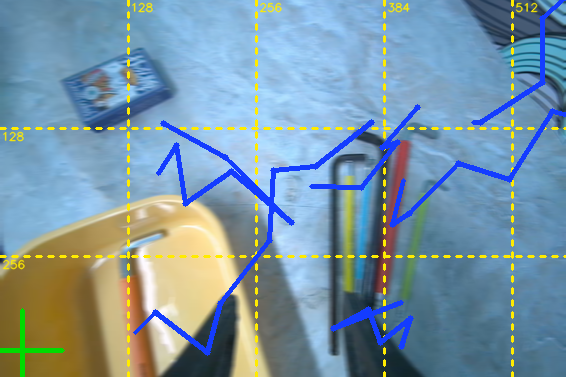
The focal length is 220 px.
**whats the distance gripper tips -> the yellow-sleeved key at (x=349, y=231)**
Around 16.8 centimetres, I'd say.

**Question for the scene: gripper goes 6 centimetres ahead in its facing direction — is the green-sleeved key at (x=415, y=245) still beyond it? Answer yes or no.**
yes

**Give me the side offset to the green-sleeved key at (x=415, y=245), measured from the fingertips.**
About 15.0 centimetres to the right, I think.

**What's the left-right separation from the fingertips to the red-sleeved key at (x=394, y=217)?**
For the red-sleeved key at (x=394, y=217): 12.7 centimetres to the right.

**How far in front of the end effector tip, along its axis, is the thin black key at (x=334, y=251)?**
Close to 12.2 centimetres.

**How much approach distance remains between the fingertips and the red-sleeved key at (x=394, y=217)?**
Roughly 14.9 centimetres ahead of the tips.

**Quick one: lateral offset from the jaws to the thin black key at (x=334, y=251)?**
Estimate: 5.4 centimetres to the right.

